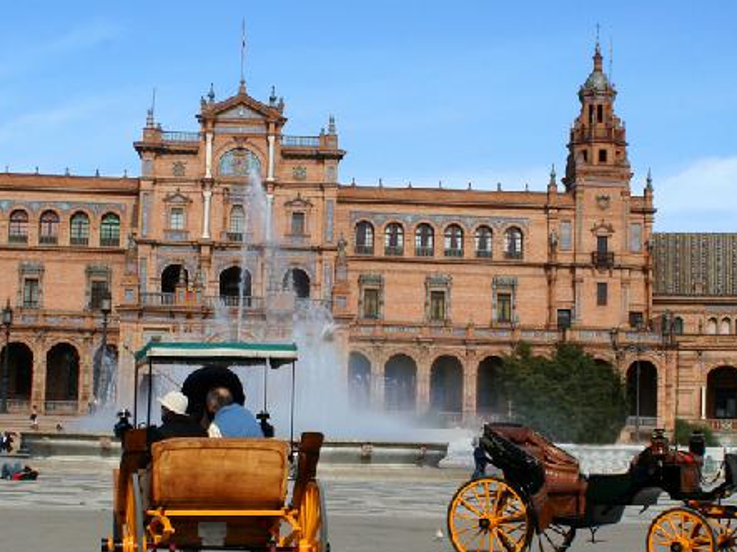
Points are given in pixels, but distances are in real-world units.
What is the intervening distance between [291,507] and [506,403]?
64.1m

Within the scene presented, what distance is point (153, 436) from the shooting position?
40.8 feet

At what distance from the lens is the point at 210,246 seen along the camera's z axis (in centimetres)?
7815

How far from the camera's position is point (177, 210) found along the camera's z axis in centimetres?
7878

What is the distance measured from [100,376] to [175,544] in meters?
62.3

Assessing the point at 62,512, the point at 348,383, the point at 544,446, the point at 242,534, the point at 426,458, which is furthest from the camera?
the point at 348,383

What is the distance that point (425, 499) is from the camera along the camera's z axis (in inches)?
1140

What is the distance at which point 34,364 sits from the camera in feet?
257

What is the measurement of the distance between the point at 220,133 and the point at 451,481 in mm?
45889

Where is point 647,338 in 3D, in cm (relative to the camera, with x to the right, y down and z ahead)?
(1546, 345, 7892)

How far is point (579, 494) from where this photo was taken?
50.2 feet

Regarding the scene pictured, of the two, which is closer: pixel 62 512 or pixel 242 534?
pixel 242 534

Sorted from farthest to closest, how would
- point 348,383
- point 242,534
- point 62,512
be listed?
point 348,383 > point 62,512 > point 242,534

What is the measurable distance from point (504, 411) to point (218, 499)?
214 feet

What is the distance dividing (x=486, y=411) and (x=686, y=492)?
212 ft

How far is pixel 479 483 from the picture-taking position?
49.8ft

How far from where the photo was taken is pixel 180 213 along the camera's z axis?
7871cm

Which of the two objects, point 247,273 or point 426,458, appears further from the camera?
point 247,273

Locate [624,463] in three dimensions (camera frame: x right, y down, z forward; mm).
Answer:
(8086, 5909, 44959)

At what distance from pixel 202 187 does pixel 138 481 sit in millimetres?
68450

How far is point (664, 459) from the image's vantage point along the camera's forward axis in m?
15.1

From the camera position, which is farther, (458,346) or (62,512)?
(458,346)

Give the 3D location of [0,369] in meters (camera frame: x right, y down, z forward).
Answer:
(-20.14, 5.15, 77.53)
